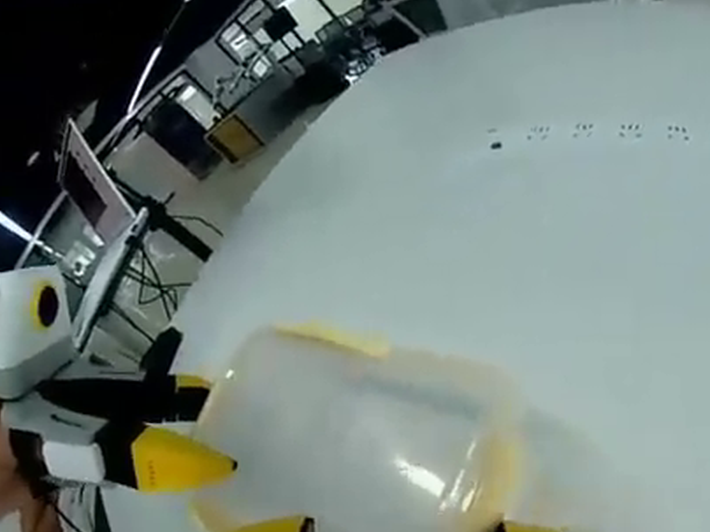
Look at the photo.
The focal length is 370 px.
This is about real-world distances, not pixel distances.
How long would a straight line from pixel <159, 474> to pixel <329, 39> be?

17.3 feet

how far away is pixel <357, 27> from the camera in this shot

13.6 feet

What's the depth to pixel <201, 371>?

1.3 feet

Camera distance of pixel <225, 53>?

15.9 feet

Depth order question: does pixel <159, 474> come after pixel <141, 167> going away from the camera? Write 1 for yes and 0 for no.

0

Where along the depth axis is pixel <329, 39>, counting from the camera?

14.2 feet

